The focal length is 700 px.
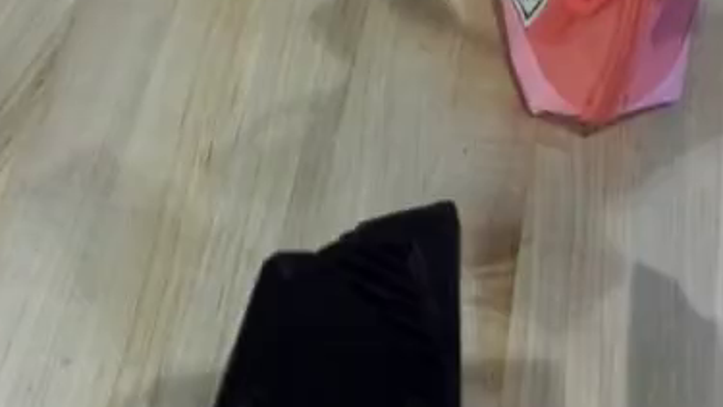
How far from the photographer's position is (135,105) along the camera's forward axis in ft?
1.115

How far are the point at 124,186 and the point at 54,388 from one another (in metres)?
0.087

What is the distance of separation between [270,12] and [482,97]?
11.2 centimetres

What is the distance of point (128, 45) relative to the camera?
0.348 m

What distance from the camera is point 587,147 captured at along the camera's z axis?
1.060 ft

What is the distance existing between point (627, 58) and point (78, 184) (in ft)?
0.800

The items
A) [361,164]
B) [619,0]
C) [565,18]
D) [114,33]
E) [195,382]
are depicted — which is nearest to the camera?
[619,0]

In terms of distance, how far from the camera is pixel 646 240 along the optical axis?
309mm

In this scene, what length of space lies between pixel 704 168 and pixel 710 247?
0.039 metres

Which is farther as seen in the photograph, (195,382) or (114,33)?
(114,33)

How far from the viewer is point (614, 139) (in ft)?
1.062

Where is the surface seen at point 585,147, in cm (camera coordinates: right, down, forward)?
(10.7, -2.7, 32.3)

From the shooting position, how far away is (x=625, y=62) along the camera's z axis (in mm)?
273

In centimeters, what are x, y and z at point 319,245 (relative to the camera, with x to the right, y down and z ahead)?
(-1.8, 1.9, 31.7)

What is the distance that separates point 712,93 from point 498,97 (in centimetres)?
10.8

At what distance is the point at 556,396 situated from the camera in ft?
0.962

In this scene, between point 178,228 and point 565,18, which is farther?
point 178,228

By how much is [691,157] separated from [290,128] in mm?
191

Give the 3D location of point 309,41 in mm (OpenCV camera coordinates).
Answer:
(-25, -79, 345)

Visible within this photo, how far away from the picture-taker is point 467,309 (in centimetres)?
30.5

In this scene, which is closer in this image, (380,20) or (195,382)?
(195,382)

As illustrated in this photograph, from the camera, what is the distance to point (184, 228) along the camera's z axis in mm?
322

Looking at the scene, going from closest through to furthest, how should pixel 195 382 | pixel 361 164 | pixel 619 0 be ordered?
pixel 619 0 → pixel 195 382 → pixel 361 164
